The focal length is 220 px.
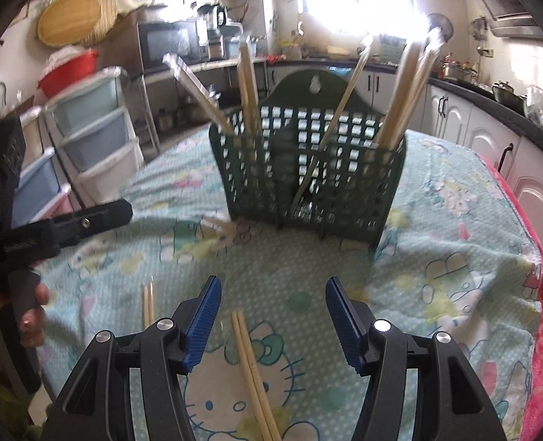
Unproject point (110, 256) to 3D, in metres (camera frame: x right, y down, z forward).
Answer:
(-0.207, 0.045, 0.230)

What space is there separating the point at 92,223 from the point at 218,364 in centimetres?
14.1

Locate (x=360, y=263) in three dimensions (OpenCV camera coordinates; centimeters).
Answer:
(8.4, 4.0, 19.7)

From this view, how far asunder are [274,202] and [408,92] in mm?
164

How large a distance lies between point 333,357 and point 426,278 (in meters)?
0.120

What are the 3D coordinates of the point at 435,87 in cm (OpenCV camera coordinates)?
(102.8, -84.7, 92.4)

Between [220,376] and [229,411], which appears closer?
[229,411]

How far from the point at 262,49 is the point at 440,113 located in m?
1.485

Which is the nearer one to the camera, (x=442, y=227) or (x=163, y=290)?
(x=163, y=290)

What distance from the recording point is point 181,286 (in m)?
0.195

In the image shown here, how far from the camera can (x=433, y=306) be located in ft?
0.492

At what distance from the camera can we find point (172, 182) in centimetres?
35.0

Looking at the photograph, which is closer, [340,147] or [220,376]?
[220,376]

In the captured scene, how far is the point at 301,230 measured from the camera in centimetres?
24.1

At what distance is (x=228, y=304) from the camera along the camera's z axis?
17.9cm

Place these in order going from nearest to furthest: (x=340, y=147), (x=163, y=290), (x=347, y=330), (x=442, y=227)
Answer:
(x=347, y=330), (x=340, y=147), (x=163, y=290), (x=442, y=227)

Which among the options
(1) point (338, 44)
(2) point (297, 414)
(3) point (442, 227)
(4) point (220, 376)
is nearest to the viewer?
(2) point (297, 414)

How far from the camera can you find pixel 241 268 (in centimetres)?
20.7

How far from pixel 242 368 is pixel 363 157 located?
186 millimetres

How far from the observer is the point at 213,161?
1.298ft

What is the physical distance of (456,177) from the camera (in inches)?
12.05

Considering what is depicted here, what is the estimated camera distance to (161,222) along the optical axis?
25.8cm

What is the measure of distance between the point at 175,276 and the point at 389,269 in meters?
0.209
